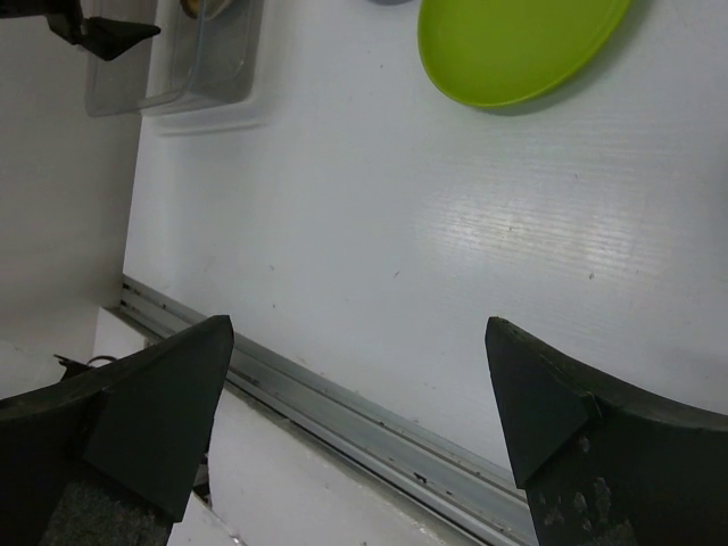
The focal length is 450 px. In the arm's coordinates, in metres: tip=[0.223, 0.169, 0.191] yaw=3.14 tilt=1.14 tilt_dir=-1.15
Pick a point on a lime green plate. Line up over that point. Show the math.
Lime green plate: at (489, 51)
Where the gripper would land: (553, 322)
Gap right in the picture: about -0.031 m
Gap up in the picture: about 0.189 m
Picture right, in the arm's axes = (cos(yaw), sin(yaw)) = (cos(3.14), sin(3.14)) = (-1.000, 0.002)
Picture up, in the arm's axes = (-sin(yaw), cos(yaw)) = (-0.002, -1.000)
Move = gap right * picture right + gap up * picture up = -0.031 * (-1.000, 0.002) + 0.189 * (-0.002, -1.000) = (0.031, -0.189) m
New position = tip + move = (0.223, 0.169) + (0.031, -0.189) = (0.254, -0.020) m
Length of the move = sqrt(0.031^2 + (-0.189)^2) = 0.192 m
Lined up already (within 0.02 m)? 0.192 >= 0.02, so no
